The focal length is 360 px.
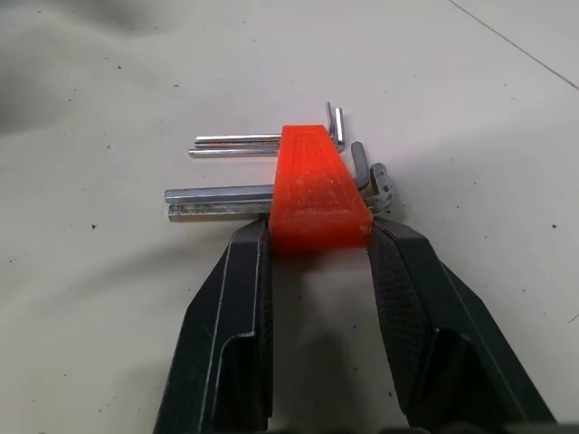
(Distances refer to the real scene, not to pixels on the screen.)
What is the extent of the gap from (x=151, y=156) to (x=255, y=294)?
0.07 m

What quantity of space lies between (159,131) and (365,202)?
0.234 feet

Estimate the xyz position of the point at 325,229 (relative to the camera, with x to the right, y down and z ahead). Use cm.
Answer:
(1.1, 0.4, 9.3)

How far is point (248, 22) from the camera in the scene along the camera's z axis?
15.9cm

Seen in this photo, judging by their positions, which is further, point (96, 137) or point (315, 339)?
point (96, 137)

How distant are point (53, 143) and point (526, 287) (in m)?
0.15

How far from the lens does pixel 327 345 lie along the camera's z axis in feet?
0.28

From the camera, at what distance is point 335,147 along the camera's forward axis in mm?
115

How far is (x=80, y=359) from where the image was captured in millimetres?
82

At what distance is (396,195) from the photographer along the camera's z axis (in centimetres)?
10.7

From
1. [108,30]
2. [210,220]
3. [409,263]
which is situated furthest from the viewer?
[108,30]

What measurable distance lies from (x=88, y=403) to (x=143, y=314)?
0.070 feet

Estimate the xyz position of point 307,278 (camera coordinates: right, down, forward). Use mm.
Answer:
(6, 16, 90)

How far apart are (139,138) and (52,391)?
0.247ft

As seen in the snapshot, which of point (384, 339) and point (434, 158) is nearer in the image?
point (384, 339)

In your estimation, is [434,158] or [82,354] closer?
[82,354]

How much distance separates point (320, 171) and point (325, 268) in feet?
0.10

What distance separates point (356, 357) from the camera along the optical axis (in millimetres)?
83

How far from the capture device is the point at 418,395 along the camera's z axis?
2.50 inches

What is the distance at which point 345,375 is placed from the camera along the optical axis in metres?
0.08

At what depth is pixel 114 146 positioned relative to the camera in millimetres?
115

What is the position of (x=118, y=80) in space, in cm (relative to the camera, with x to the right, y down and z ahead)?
(-6.1, -5.0, 13.2)

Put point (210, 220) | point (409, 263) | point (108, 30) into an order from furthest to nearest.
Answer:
1. point (108, 30)
2. point (210, 220)
3. point (409, 263)
